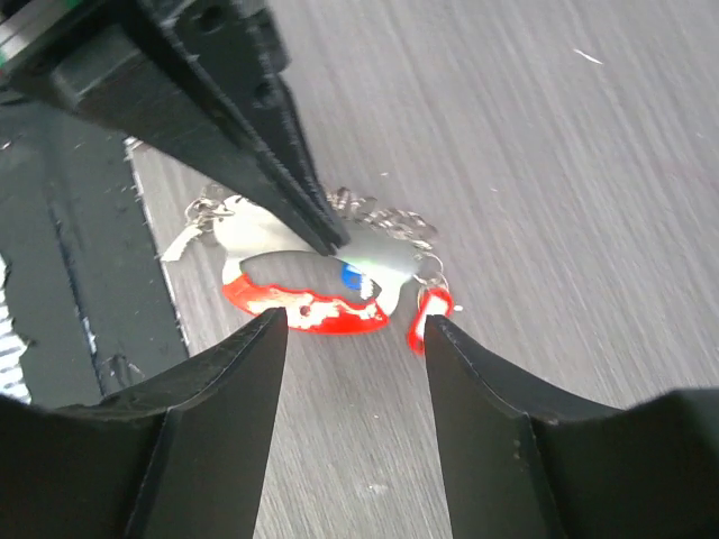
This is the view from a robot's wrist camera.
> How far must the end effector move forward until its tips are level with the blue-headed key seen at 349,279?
~0.115 metres
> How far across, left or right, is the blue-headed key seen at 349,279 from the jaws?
0.006 metres left
